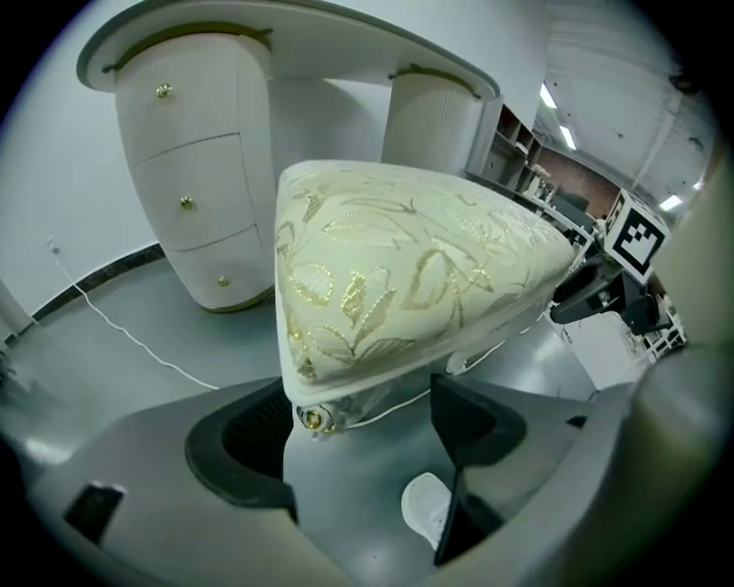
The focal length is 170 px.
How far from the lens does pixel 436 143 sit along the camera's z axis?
463 mm

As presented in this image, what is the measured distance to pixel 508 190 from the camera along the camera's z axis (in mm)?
818

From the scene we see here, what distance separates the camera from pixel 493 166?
1.087m

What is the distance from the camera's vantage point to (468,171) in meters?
1.019
